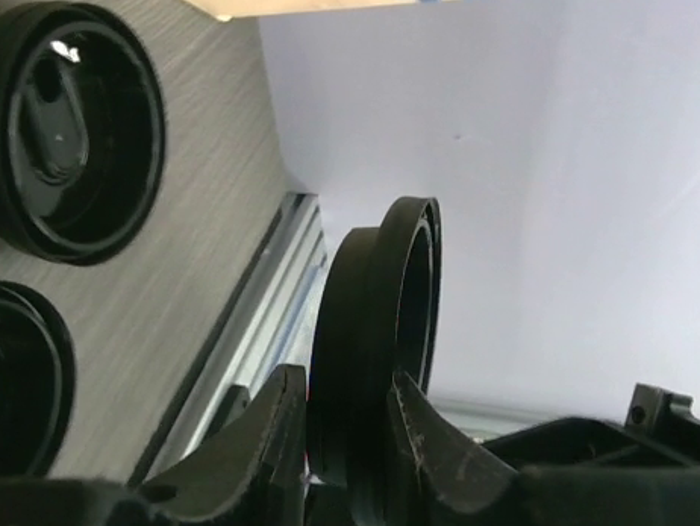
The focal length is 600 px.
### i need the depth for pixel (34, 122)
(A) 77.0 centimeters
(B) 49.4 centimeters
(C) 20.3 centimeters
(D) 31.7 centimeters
(C)

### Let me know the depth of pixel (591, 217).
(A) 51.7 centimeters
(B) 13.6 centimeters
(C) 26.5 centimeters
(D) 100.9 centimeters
(A)

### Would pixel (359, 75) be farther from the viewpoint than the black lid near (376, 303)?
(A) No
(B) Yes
(B)

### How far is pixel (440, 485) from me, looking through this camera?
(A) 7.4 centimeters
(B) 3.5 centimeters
(A)

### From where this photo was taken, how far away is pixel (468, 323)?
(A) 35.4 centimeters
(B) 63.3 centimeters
(B)

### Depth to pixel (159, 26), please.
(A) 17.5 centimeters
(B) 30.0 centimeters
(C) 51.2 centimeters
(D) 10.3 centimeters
(B)

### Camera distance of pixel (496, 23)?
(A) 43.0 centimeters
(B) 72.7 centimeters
(A)

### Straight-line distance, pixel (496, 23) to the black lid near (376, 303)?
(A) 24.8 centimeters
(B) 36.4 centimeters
(B)

